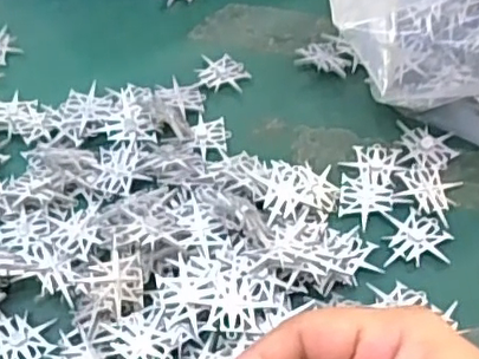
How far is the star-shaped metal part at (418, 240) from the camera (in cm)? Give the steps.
Opposite edges: (383, 238), (453, 238)
Actual size ~ 3.7 cm
Size in pixels = 453 - 383 = 70 px
Focal length ~ 690 px
Distance = focal length * actual size / size in pixels = 690 * 3.7 / 70 = 36.5 cm
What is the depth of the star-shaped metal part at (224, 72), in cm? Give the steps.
Opposite edges: (197, 74), (250, 74)
Actual size ~ 3.5 cm
Size in pixels = 250 - 197 = 53 px
Distance = focal length * actual size / size in pixels = 690 * 3.5 / 53 = 45.6 cm
